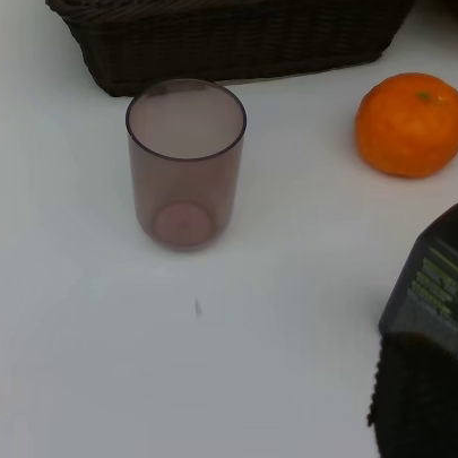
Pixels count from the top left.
The side of the image the cup must move toward to reach the black bottle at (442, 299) is the right.
The vertical direction in the picture that takes the black bottle to the cup is up.
